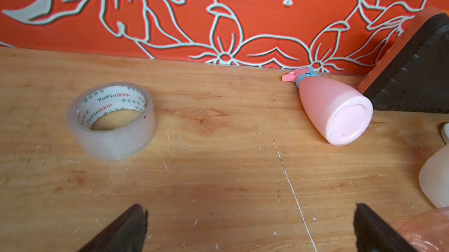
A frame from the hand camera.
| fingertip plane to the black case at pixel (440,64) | 255 mm |
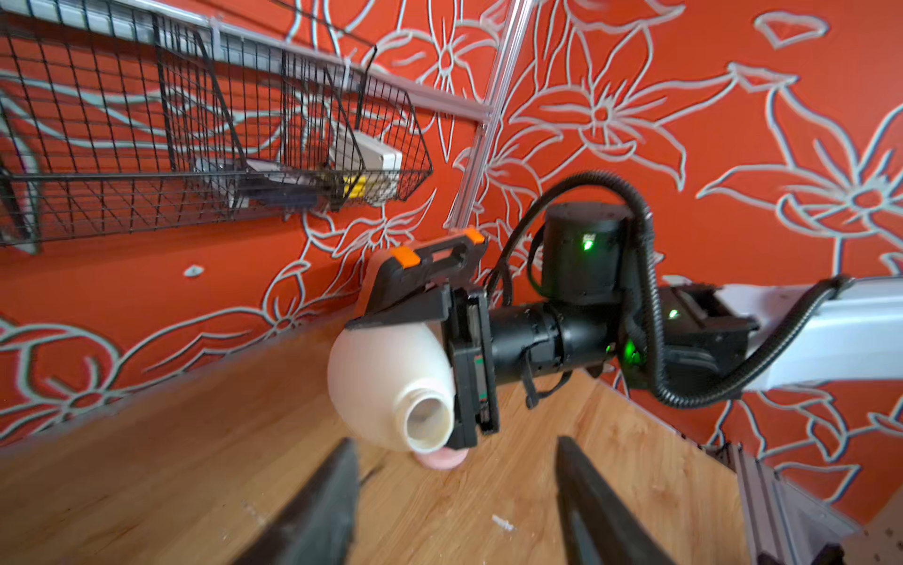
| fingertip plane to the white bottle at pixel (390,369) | 62 mm |
